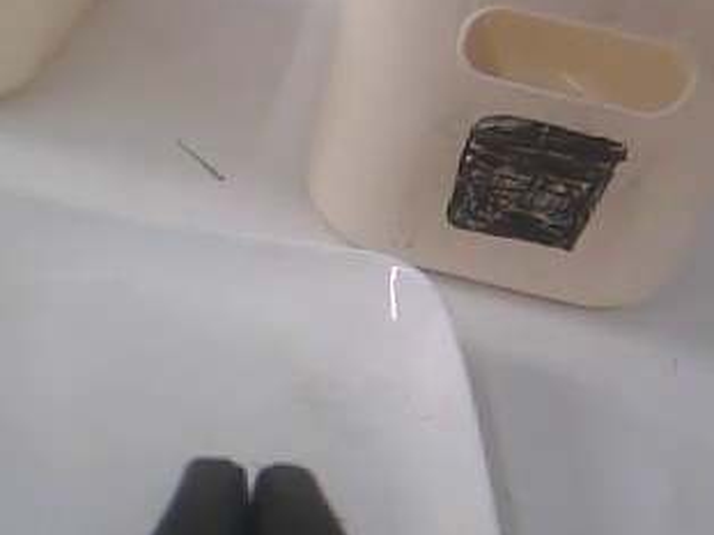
Give me the depth of the spot at pixel (x=646, y=283). Answer in a sentence. -> The camera sees the spot at pixel (x=646, y=283) at a depth of 0.376 metres.
Of the spot at pixel (x=265, y=324) and the spot at pixel (x=3, y=129), which is a longer way from the camera? Answer in a sentence. -> Depth comparison of the spot at pixel (x=265, y=324) and the spot at pixel (x=3, y=129): the farther is the spot at pixel (x=3, y=129).
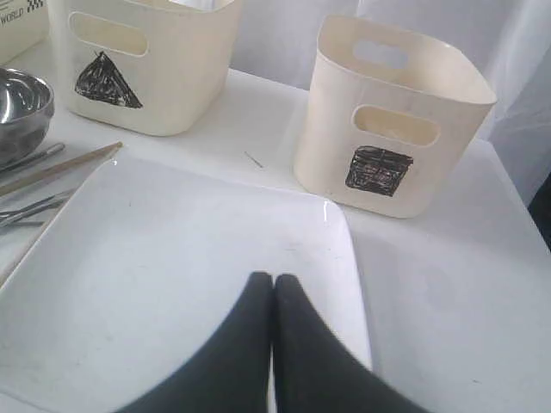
Give me the depth of the spot at pixel (x=238, y=229). Answer in a sentence. -> The camera sees the spot at pixel (x=238, y=229) at a depth of 0.318 metres.
Of the plate seen at (x=172, y=258) and the spot at pixel (x=268, y=36), which is a longer way from the camera? Answer in a sentence. -> Depth comparison of the plate seen at (x=172, y=258) and the spot at pixel (x=268, y=36): the farther is the spot at pixel (x=268, y=36).
